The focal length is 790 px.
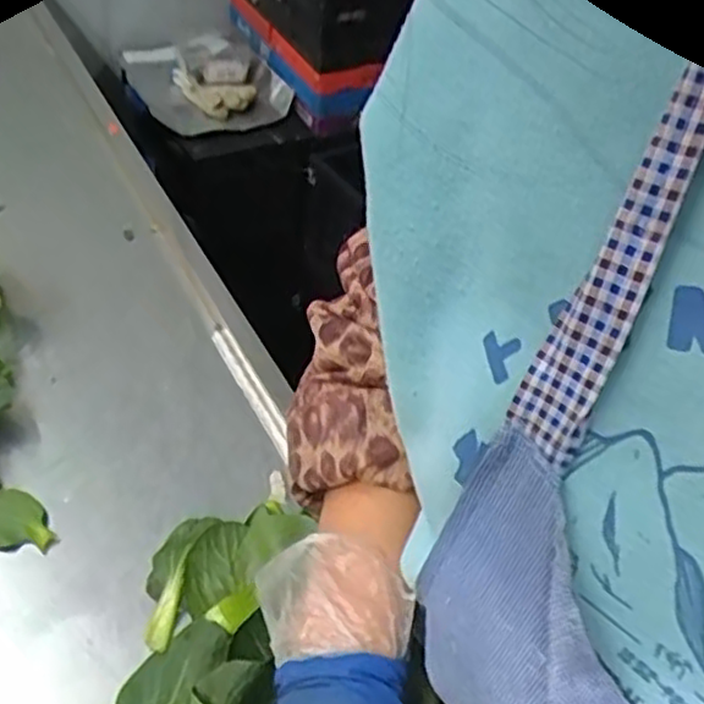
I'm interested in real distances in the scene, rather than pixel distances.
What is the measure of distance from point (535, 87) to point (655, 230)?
2.37 inches

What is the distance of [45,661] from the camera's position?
462 millimetres

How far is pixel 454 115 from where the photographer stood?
0.261 metres

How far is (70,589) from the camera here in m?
0.493

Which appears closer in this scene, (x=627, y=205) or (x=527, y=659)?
(x=627, y=205)

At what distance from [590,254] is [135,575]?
0.382 meters

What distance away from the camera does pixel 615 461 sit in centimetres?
22.9

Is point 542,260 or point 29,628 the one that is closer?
point 542,260

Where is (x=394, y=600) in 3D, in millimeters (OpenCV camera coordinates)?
(19, 110, 350)

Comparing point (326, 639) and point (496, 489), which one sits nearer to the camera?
point (496, 489)

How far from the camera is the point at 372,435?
39.1 cm

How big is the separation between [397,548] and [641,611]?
0.156 m

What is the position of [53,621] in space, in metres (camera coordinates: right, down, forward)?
(-0.181, 0.163, 0.478)

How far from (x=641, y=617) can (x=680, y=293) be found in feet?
0.307

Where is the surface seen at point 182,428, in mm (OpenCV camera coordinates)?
(-123, 56, 576)

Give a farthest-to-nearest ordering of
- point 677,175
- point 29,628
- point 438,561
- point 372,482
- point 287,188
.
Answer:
point 287,188 > point 29,628 > point 372,482 > point 438,561 > point 677,175

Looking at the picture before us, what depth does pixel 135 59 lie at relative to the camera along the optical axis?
4.001 feet

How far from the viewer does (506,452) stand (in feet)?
0.836

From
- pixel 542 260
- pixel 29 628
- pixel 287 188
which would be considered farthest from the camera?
pixel 287 188

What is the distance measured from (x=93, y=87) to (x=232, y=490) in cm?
48.3

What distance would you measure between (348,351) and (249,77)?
1.025 m

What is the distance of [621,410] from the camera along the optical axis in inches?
8.90

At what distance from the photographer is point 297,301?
1.470 meters
